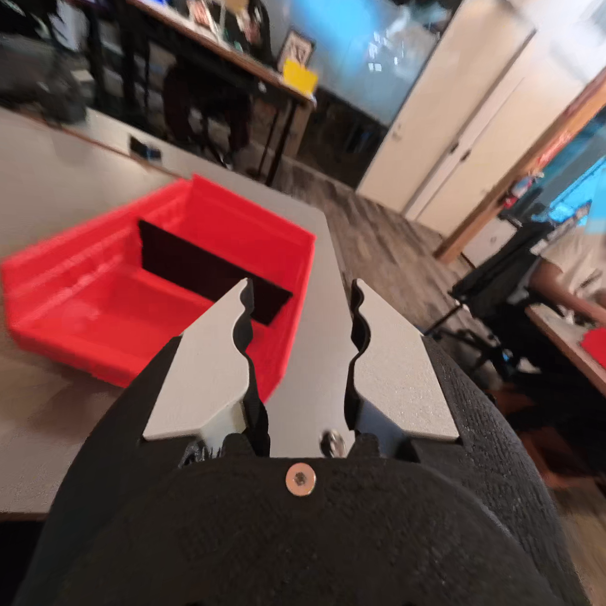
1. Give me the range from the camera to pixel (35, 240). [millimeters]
313 mm
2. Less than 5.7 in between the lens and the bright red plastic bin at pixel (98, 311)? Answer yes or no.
No
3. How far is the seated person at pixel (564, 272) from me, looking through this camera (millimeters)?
1363 mm
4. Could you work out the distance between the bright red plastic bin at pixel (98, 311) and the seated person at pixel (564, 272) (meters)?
1.962 m
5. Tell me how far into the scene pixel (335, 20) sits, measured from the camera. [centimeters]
279.8 cm
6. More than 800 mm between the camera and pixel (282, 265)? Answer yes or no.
No
